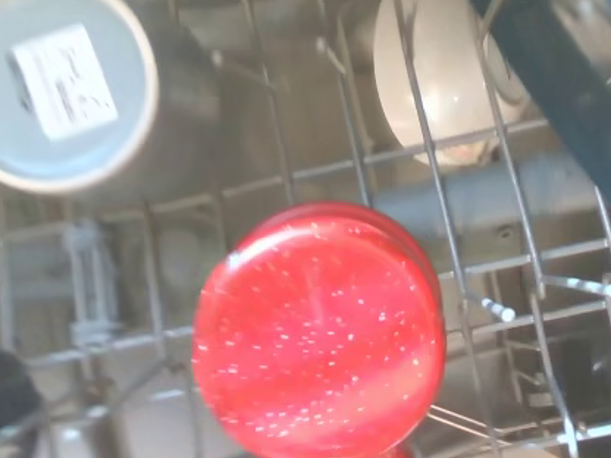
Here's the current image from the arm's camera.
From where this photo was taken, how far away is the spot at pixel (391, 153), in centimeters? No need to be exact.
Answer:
Its depth is about 39 cm.
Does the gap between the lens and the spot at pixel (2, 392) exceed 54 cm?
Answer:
no
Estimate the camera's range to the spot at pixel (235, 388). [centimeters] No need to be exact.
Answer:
It's about 27 cm away.
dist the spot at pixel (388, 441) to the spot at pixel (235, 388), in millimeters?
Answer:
That's roughly 49 mm.
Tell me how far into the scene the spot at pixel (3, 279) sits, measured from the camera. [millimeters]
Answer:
It's about 404 mm away.
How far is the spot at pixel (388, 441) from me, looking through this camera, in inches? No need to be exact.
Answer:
Maybe 11 in.
